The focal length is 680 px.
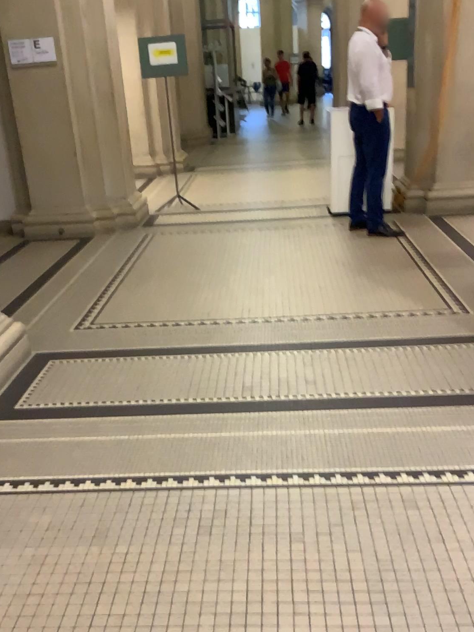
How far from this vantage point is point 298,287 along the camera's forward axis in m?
4.49

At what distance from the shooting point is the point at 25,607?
1944mm

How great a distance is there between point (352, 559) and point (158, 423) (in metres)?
1.14

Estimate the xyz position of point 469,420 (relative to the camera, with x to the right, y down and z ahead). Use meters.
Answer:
(0.95, 0.43, 2.77)

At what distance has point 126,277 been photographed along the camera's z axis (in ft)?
15.9

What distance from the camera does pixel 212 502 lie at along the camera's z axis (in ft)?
7.70

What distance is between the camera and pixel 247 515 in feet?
7.48

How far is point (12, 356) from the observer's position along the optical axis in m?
3.59

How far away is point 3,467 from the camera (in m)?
2.65

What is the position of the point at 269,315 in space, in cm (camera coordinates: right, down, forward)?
(19, 0, 403)

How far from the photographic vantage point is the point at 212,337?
12.4 ft

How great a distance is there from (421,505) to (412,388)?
91cm

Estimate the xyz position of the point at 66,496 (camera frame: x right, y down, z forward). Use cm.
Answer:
(-62, 66, 245)

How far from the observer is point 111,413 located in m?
3.03

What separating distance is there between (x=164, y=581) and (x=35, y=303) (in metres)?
2.81

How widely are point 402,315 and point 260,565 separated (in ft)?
7.18

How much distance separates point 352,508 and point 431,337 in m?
1.56

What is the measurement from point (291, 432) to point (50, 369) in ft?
4.65
